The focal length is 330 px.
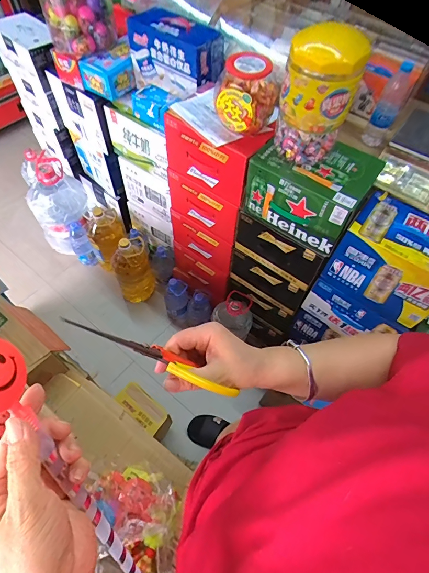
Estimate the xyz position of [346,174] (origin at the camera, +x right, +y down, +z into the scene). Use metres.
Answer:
(0.313, -0.266, 0.785)

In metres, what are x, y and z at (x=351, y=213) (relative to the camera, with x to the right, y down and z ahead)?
(0.310, -0.166, 0.753)

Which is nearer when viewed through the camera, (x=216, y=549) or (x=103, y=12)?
(x=216, y=549)

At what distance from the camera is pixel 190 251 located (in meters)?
1.303

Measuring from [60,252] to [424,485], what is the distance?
182.6 cm

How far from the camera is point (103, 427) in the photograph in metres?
0.697

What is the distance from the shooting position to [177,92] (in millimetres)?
1100

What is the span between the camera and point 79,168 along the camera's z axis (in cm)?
158.8

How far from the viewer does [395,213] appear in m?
0.817

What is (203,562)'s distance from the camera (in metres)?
0.309

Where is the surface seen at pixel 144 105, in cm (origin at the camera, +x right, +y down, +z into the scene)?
(-22.8, -59.3, 108.5)

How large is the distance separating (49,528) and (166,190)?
115.4cm

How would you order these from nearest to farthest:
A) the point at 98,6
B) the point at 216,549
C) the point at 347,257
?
1. the point at 216,549
2. the point at 347,257
3. the point at 98,6

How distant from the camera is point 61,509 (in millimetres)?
235

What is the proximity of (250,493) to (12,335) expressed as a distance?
675 mm

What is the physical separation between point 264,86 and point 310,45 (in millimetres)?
192

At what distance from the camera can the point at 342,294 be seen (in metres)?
0.935

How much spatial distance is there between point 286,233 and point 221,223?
10.04 inches

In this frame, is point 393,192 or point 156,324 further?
point 156,324

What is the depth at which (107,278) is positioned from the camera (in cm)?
168.3

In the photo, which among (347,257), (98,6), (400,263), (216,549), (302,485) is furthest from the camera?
(98,6)

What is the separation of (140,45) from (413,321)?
1166 mm

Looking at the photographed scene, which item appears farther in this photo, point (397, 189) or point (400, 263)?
point (397, 189)
